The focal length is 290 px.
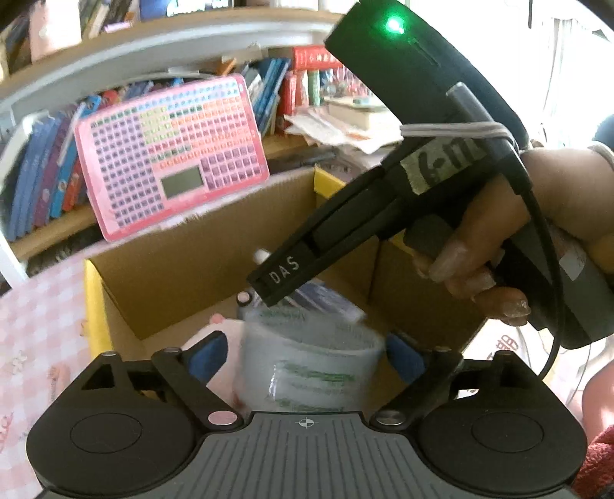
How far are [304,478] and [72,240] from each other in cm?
57.0

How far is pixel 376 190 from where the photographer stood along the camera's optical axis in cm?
9.5

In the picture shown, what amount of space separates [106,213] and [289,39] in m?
0.64

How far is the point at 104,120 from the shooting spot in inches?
12.86

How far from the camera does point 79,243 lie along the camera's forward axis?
0.40 m

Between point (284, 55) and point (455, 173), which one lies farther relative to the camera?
point (284, 55)

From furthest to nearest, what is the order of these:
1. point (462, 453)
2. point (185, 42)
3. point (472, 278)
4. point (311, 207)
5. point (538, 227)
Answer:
point (185, 42), point (311, 207), point (472, 278), point (538, 227), point (462, 453)

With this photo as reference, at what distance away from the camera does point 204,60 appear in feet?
1.62

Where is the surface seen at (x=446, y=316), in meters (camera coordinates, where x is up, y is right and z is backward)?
(-0.042, 0.112, -0.210)

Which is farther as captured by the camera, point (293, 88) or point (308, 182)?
point (293, 88)

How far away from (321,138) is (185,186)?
24.0 centimetres

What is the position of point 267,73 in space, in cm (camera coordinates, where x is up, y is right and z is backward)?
(39.7, -8.4, -49.5)

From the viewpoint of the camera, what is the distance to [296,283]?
0.11m

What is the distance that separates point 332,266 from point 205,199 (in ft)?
0.87

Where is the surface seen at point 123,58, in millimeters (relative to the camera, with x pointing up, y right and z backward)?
(440, -392, -392)

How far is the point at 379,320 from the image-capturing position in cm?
28.2

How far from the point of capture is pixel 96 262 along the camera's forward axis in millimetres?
187

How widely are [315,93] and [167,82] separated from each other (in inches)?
13.97

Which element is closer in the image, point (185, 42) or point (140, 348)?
point (140, 348)

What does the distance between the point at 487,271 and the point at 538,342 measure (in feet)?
0.84

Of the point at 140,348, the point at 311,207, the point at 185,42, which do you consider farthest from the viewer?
the point at 185,42

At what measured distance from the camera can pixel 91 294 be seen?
15.9 centimetres

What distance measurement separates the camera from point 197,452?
0.05 meters
